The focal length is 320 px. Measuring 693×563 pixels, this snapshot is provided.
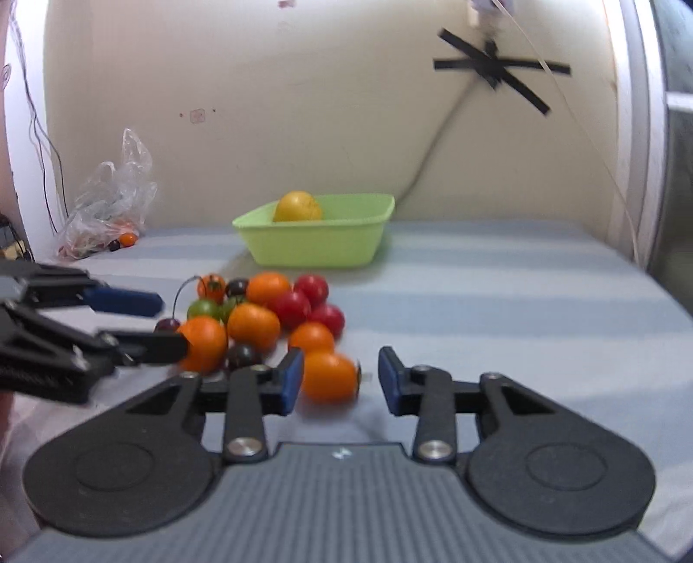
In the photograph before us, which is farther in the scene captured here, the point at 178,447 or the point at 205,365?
the point at 205,365

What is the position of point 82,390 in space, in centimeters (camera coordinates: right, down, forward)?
(-10.3, 4.5, 9.2)

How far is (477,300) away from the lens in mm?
256

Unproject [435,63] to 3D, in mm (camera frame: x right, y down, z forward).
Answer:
(145, -325, 393)

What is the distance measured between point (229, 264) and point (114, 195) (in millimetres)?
380

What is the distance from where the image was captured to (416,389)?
3.72 inches

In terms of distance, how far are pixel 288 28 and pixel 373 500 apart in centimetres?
57.8

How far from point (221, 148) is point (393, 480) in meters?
0.59

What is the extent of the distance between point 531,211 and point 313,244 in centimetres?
38.2

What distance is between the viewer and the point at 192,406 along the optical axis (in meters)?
0.07

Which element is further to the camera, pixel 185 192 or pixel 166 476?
pixel 185 192

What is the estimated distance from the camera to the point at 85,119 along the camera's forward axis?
0.53 m

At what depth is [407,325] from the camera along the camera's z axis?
0.771 feet

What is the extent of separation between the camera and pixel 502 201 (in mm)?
468

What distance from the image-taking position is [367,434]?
153 millimetres

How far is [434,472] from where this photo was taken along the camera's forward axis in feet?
0.16

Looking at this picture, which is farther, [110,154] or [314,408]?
[110,154]

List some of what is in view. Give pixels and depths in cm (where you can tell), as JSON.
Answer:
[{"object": "orange fruit", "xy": [329, 375], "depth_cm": 16.7}, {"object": "clear plastic bag", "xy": [110, 204]}, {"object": "yellow fruit", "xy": [297, 207], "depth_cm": 41.4}, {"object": "green basket", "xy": [321, 246], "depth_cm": 32.2}]
